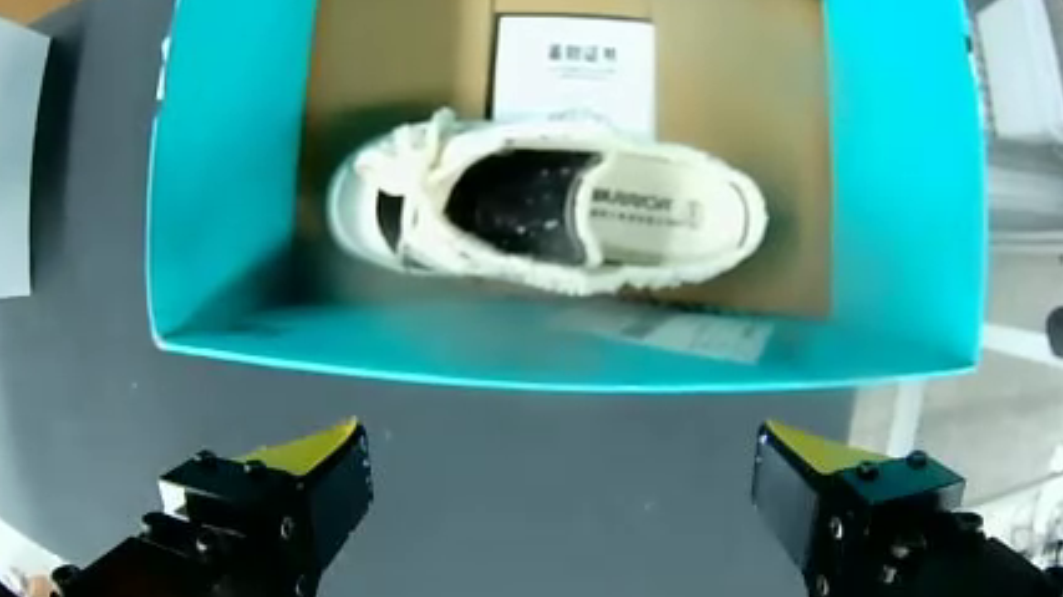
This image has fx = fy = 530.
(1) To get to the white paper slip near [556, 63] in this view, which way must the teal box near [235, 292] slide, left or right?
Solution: Right
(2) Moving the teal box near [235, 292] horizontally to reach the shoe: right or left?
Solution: Right
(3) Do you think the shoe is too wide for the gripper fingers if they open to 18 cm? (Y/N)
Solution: N
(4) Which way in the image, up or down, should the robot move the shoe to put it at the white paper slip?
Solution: Up
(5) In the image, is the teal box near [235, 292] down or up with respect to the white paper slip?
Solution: Down
